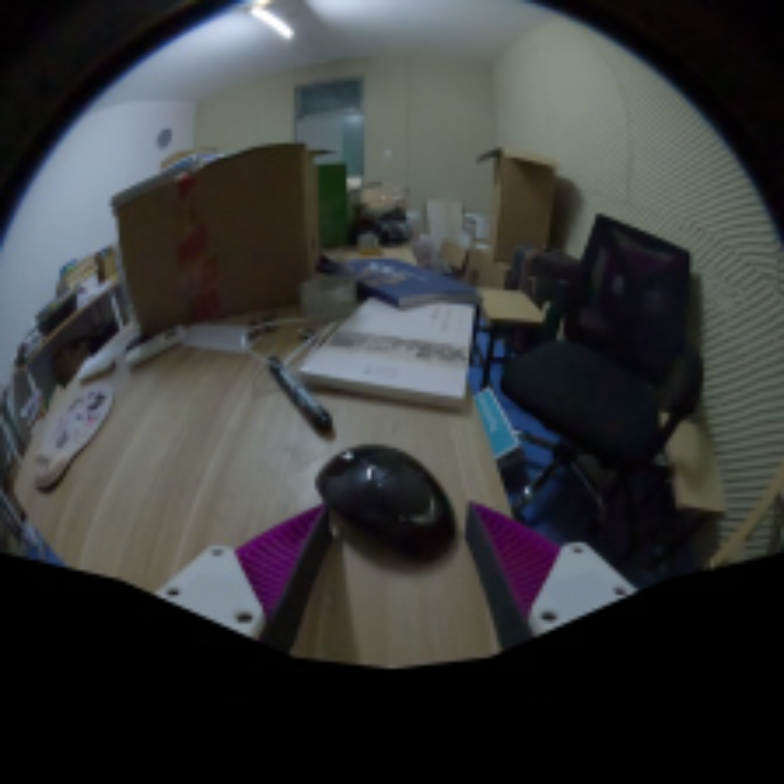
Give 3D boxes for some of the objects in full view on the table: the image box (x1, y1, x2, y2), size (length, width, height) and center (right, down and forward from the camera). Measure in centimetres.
- black computer mouse: [315, 444, 455, 560], [9.7, 5.7, 3.4], [-0.3, 7.4, 19.8] cm

